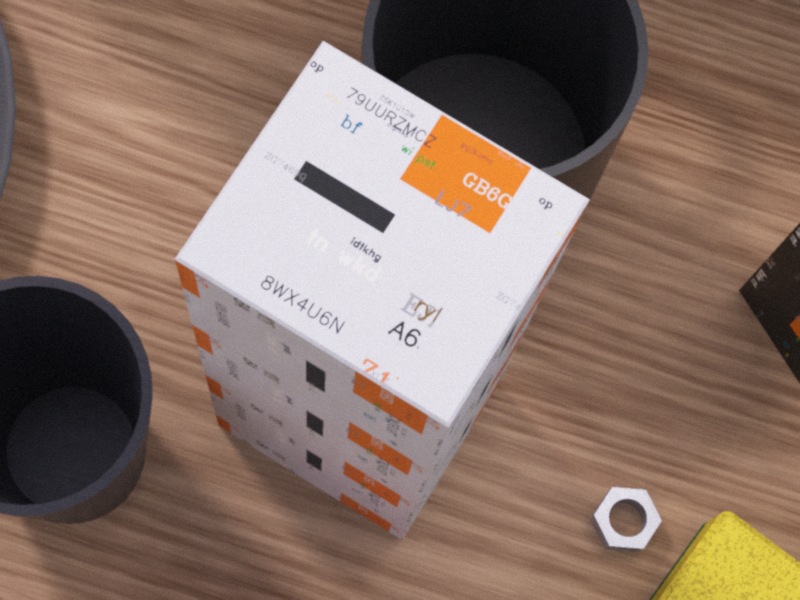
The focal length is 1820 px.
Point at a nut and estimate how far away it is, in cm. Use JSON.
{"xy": [644, 511], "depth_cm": 59.8}
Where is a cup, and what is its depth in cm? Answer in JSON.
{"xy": [69, 402], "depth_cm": 60.2}
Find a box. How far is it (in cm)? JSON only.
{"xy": [368, 285], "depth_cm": 40.8}
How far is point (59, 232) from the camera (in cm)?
62.1
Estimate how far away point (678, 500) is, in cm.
60.8
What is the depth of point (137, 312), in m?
0.615
